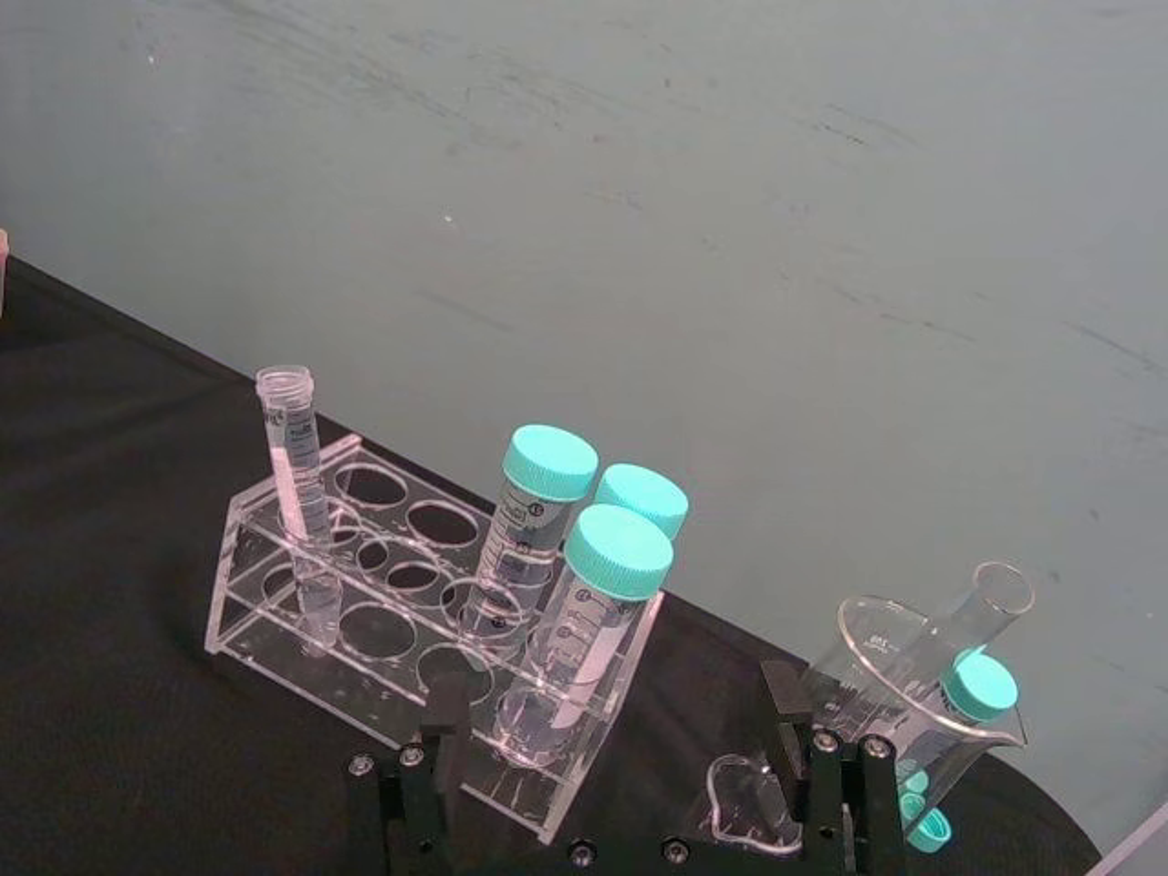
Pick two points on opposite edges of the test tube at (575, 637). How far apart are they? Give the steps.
Actual span ≈ 2.8 cm
Edges: (540, 622), (616, 654)
Span in the image = √((616 - 540)² + (654 - 622)²) = 82 px
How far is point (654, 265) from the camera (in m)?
0.716
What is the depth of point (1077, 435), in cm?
65.5
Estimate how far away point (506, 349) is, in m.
0.797
